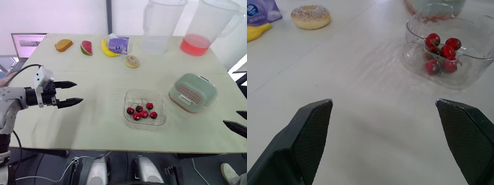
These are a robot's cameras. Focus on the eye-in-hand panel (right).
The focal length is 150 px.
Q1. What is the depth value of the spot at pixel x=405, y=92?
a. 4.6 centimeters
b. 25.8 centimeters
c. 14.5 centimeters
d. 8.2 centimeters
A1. b. 25.8 centimeters

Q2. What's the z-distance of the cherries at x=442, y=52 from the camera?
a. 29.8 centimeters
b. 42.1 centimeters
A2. a. 29.8 centimeters

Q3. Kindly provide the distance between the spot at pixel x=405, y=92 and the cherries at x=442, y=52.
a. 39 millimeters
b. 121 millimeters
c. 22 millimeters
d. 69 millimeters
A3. b. 121 millimeters

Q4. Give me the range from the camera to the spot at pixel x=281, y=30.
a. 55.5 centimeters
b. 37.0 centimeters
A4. b. 37.0 centimeters

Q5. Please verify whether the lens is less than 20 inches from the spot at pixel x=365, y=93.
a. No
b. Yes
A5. b. Yes

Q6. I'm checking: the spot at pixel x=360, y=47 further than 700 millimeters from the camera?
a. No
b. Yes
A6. a. No

